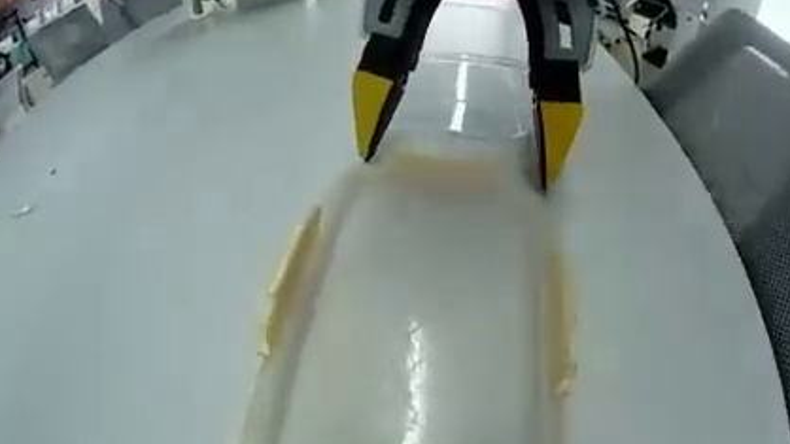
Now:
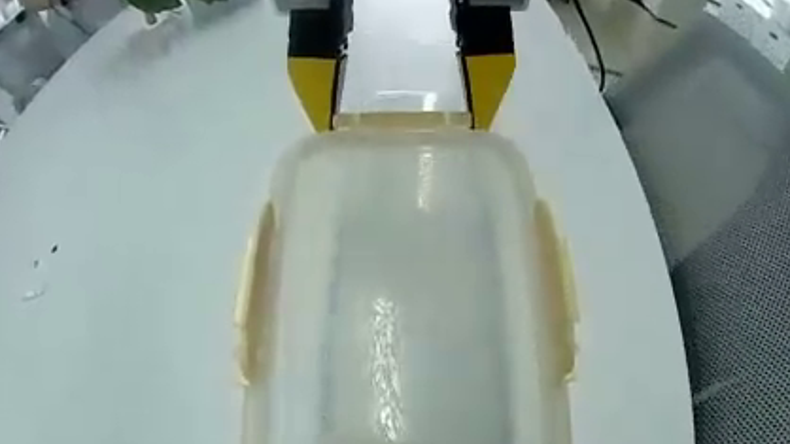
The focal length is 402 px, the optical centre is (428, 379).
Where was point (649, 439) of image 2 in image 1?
[744, 391]
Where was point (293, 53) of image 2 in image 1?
moved
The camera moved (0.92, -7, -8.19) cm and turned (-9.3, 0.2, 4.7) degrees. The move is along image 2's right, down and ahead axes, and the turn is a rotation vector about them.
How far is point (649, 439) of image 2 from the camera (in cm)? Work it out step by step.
In image 1: (744, 391)
Lens distortion: too large to triangulate
Depth by eye ≈ 23.0 cm
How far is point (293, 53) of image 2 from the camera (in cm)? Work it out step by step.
In image 1: it moved, so can't triangulate
Depth by eye ≈ 11.9 cm
